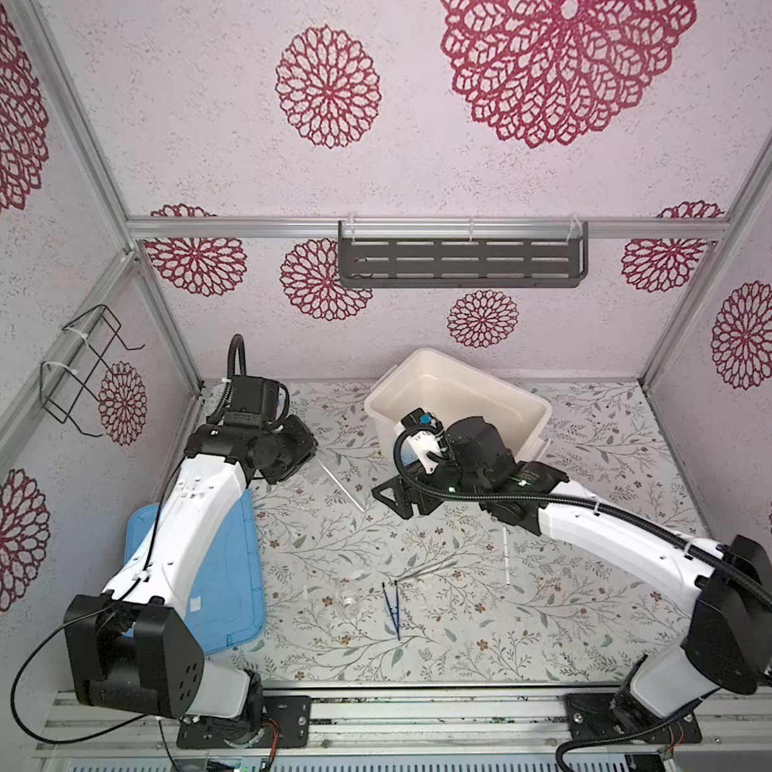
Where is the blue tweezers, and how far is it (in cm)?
(394, 609), 86.7 cm
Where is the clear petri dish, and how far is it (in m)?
(349, 603), 0.878 m
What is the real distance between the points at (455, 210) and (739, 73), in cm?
49.3
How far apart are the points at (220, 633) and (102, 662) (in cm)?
43.1
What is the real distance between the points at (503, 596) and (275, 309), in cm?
79.1
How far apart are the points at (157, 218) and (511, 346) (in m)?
0.828
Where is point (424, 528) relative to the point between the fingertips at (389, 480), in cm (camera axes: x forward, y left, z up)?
18.8, -6.6, -11.8
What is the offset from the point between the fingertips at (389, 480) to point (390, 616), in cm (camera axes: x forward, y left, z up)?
7.3, 0.1, -25.2
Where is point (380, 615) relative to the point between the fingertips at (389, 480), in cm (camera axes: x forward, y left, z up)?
7.5, 1.8, -25.0
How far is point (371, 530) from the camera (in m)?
0.976
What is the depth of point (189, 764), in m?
0.730
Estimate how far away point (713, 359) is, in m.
1.041
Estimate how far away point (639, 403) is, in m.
1.205
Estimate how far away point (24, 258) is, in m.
0.720
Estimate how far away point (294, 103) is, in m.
0.798
